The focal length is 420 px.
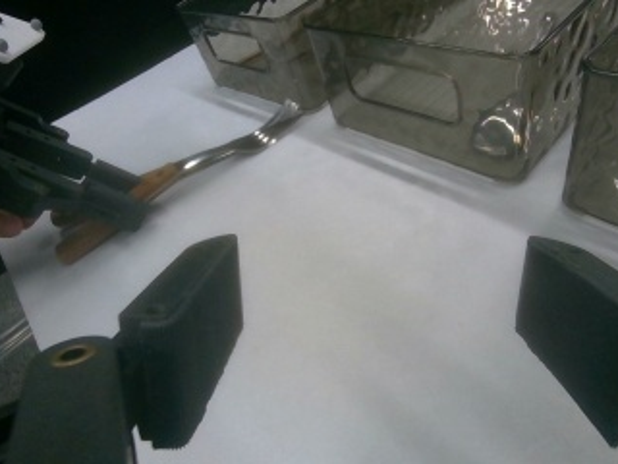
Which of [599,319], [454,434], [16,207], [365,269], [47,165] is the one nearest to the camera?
[599,319]

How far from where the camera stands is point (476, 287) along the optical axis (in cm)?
19.4

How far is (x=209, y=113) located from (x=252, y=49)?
0.271ft

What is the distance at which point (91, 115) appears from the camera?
466 mm

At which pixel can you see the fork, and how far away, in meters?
[213,155], 0.328 meters

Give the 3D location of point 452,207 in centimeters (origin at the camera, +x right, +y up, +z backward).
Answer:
(8.1, 1.4, -23.1)

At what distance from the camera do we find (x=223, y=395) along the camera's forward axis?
0.642 feet

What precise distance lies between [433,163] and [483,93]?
0.218 feet

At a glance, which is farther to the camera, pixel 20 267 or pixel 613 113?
pixel 20 267

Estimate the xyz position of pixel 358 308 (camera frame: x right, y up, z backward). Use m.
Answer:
(0.025, -0.038, -0.206)

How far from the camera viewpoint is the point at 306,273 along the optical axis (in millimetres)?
230

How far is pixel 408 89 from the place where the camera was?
0.777ft

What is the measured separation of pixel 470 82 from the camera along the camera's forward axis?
19.9 cm

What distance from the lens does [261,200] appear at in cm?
28.5

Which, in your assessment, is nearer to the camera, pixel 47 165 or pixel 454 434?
pixel 454 434

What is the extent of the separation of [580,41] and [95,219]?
1.000ft

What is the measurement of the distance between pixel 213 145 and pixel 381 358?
0.238 metres

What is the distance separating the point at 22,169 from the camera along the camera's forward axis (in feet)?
0.808
